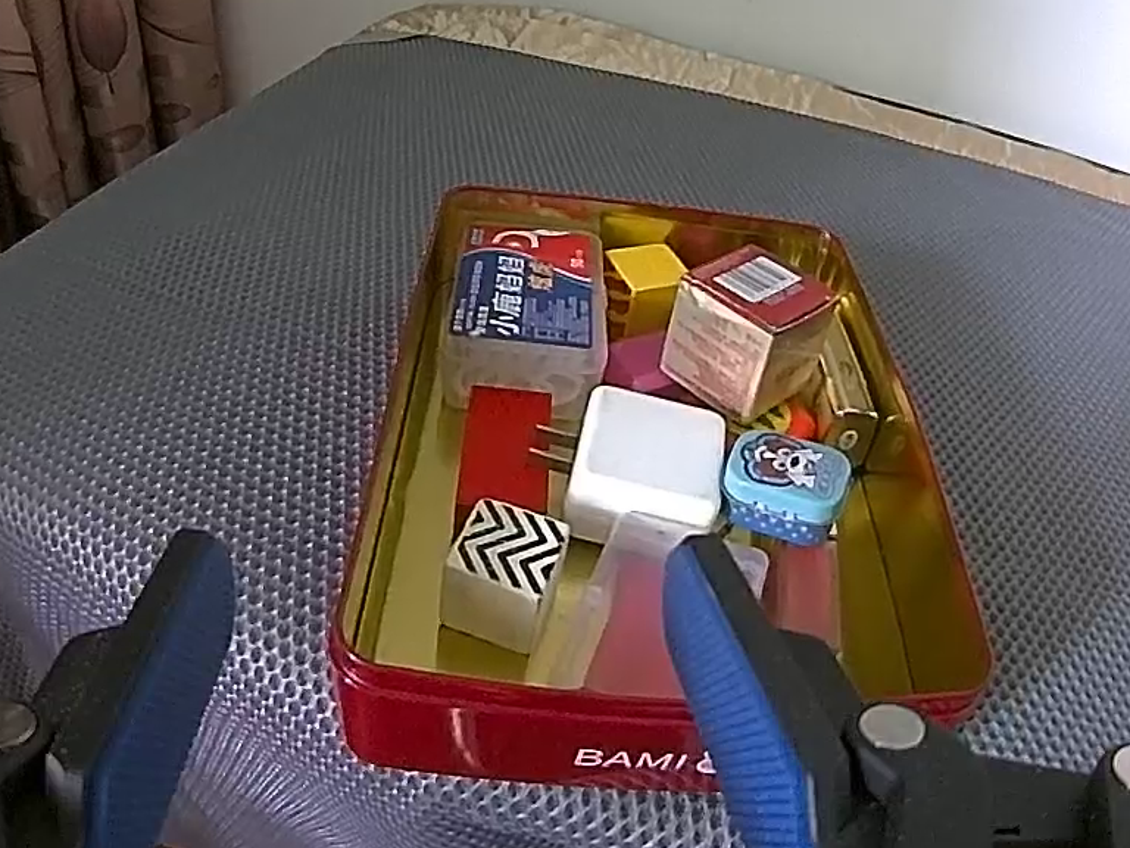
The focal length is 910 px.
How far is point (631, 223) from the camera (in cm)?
40.0
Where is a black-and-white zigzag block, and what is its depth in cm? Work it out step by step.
Pixel: (505, 567)
Edge pixels: (446, 558), (550, 590)
Size in pixels = √((550 − 446)² + (590 − 558)²) = 109 px
True size ≈ 3.1 cm
Distance from the camera = focal length × true size ÷ size in pixels = 910 × 3.1 ÷ 109 = 25.9 cm
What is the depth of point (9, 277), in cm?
43.1
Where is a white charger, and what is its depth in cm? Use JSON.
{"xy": [645, 458], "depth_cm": 28.7}
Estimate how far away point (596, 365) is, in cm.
33.2
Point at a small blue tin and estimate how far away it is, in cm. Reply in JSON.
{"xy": [783, 483], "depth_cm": 27.0}
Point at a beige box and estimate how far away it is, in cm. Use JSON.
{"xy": [748, 326], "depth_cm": 30.2}
